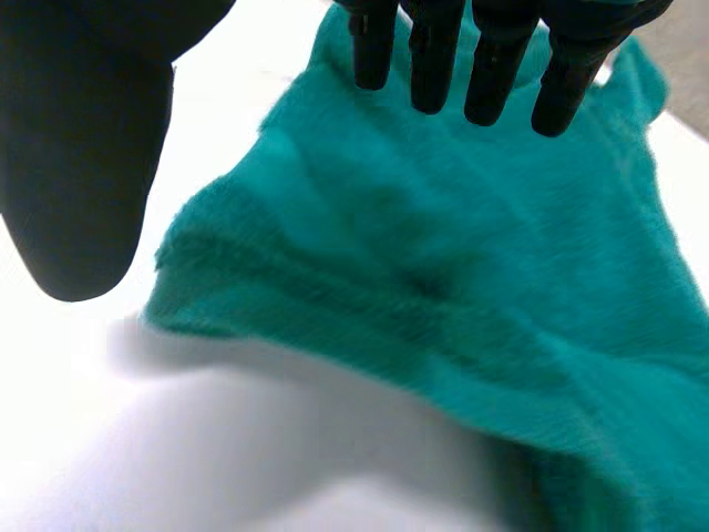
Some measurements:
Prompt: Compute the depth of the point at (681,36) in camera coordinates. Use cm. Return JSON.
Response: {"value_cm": 64.1}

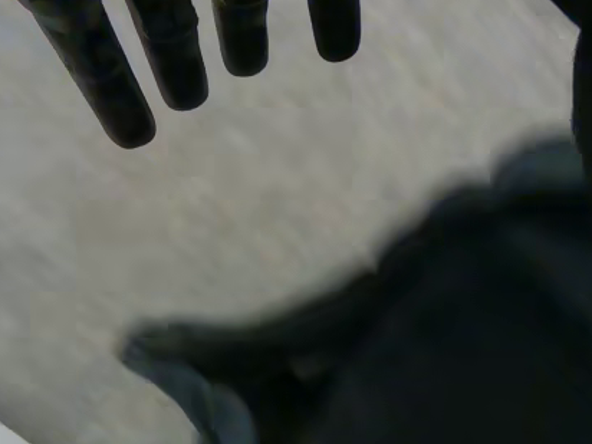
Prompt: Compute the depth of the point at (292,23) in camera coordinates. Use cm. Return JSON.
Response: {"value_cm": 49.3}

